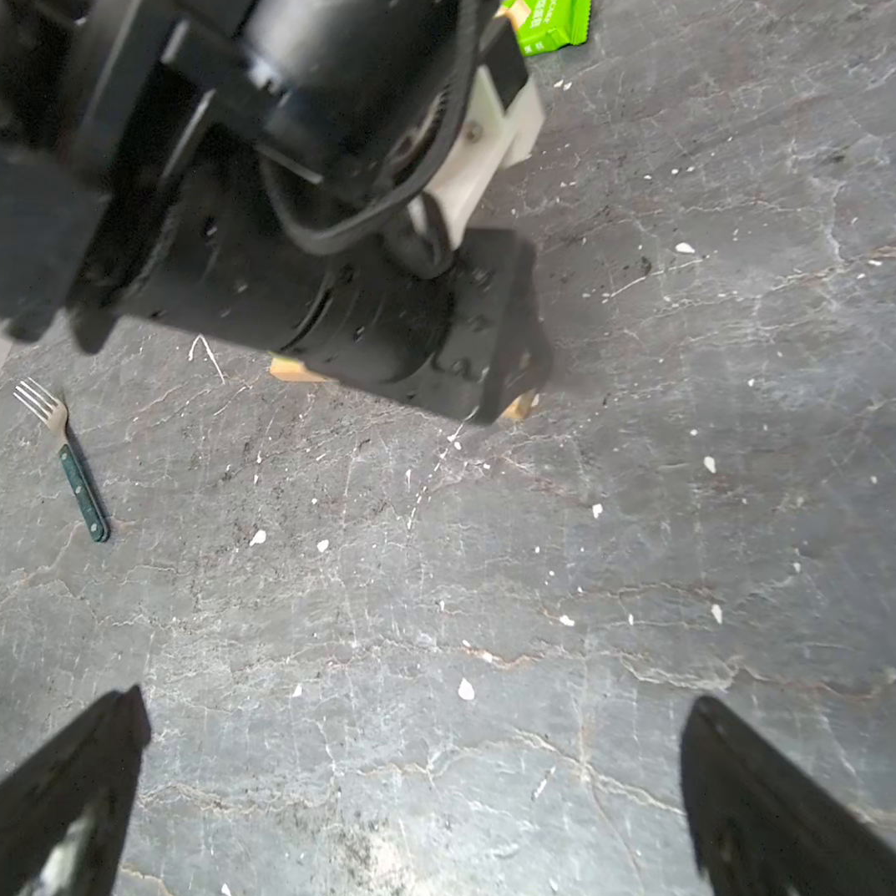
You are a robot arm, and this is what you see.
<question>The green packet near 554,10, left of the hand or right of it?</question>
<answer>My answer: right.</answer>
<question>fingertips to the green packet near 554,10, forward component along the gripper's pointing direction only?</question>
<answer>About 374mm, forward only.</answer>
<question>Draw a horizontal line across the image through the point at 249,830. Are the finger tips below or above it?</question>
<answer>In the image, the finger tips are above the point at 249,830.</answer>
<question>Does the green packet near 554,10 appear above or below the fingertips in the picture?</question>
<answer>The green packet near 554,10 appears above the fingertips in the picture.</answer>
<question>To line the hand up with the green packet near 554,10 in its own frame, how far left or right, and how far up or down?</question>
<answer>Move 98mm to the right and 136mm up.</answer>
